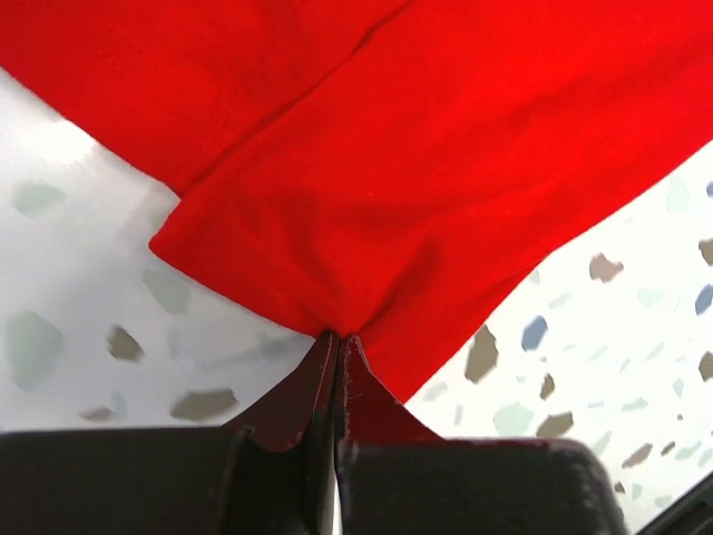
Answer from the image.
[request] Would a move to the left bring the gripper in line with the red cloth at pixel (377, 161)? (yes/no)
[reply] no
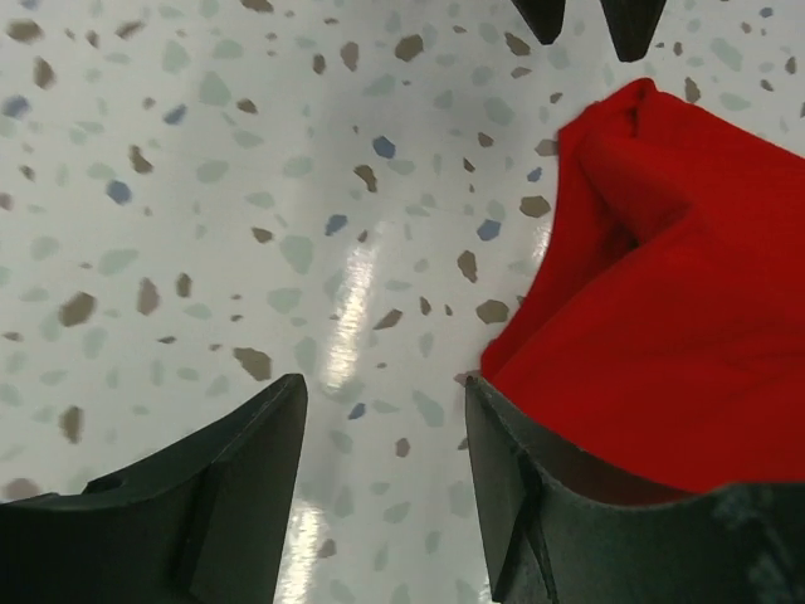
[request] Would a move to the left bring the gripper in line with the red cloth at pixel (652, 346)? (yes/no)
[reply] no
